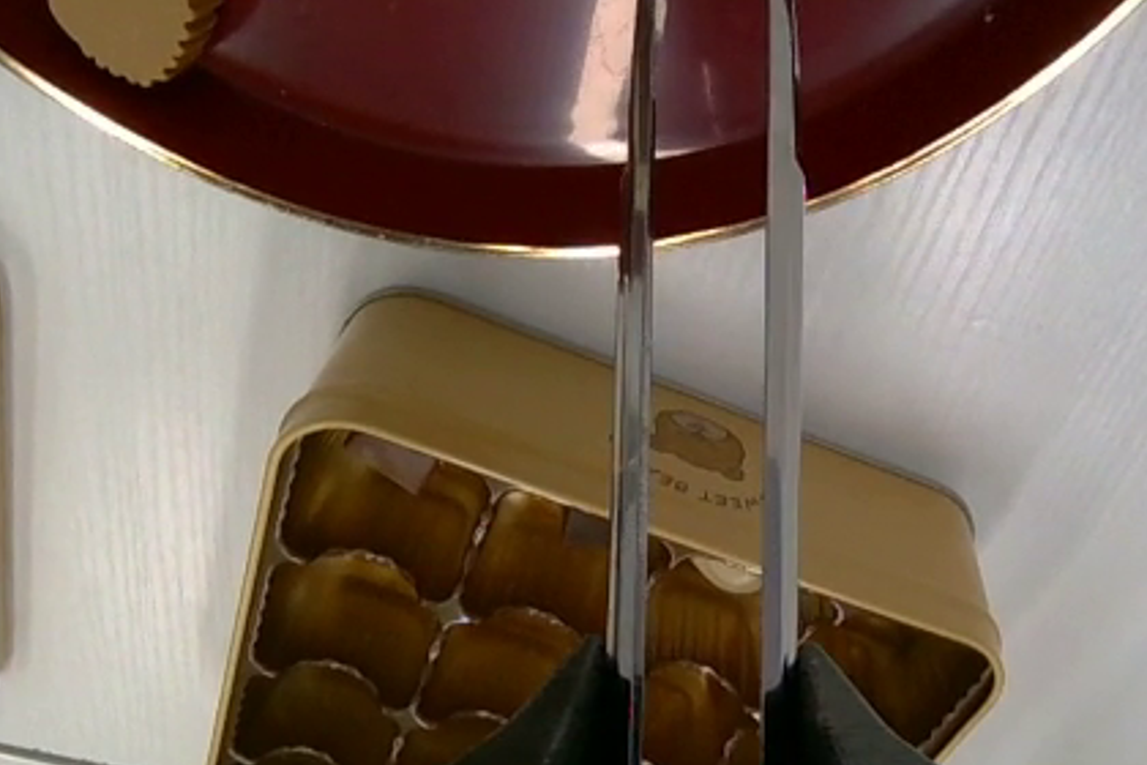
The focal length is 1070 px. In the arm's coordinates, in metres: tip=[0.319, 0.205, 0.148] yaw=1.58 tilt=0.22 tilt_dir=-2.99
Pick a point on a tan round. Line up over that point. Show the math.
Tan round: at (135, 1)
Where the gripper would land: (727, 256)
Error right in the picture ≈ -0.112 m
Error up in the picture ≈ 0.061 m
Picture right, in the arm's axes = (cos(yaw), sin(yaw)) = (cos(1.58), sin(1.58)) = (-0.009, 1.000)
Picture up, in the arm's axes = (-sin(yaw), cos(yaw)) = (-1.000, -0.009)
Move = error right × picture right + error up × picture up = -0.112 × (-0.009, 1.000) + 0.061 × (-1.000, -0.009) = (-0.060, -0.113) m
Goal = tip + move = (0.319, 0.205) + (-0.060, -0.113) = (0.259, 0.092) m
Distance to move = √((-0.060)² + (-0.113)²) = 0.128 m
Lined up already (within 0.02 m)? 0.128 ≥ 0.02, so no
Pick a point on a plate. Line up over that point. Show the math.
Plate: at (416, 64)
Where the gripper would land: (727, 256)
Error right in the picture ≈ -0.066 m
Error up in the picture ≈ 0.045 m
Picture right, in the arm's axes = (cos(yaw), sin(yaw)) = (cos(1.58), sin(1.58)) = (-0.009, 1.000)
Picture up, in the arm's axes = (-sin(yaw), cos(yaw)) = (-1.000, -0.009)
Move = error right × picture right + error up × picture up = -0.066 × (-0.009, 1.000) + 0.045 × (-1.000, -0.009) = (-0.044, -0.066) m
Goal = tip + move = (0.319, 0.205) + (-0.044, -0.066) = (0.275, 0.139) m
Distance to move = √((-0.044)² + (-0.066)²) = 0.079 m
Lined up already (within 0.02 m)? 0.079 ≥ 0.02, so no
